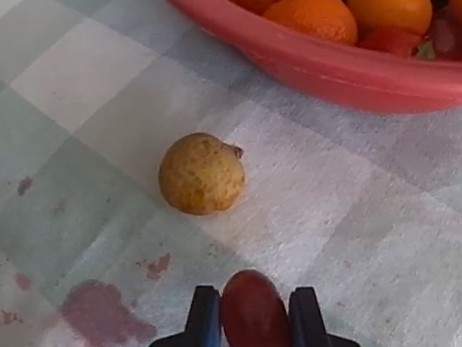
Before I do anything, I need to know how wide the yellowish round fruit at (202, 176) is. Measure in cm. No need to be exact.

3 cm

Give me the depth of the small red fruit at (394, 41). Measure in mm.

156 mm

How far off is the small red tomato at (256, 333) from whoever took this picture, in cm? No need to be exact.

11 cm

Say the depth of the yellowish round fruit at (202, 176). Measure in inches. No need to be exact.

6 in

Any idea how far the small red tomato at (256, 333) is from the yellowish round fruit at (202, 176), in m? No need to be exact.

0.05 m

